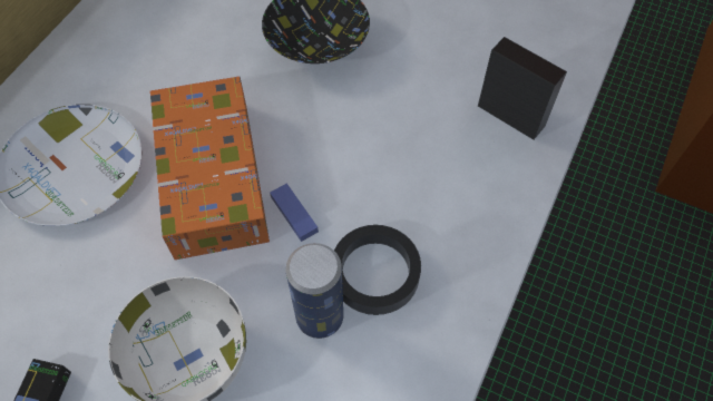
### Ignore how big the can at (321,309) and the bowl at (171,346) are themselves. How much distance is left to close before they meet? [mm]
52 mm

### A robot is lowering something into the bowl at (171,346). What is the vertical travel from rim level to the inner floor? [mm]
57 mm

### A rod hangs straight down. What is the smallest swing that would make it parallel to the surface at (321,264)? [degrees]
90 deg

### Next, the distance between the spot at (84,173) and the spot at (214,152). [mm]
183 mm

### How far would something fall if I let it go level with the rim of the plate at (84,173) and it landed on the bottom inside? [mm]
13 mm

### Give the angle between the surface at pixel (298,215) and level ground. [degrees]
0 deg

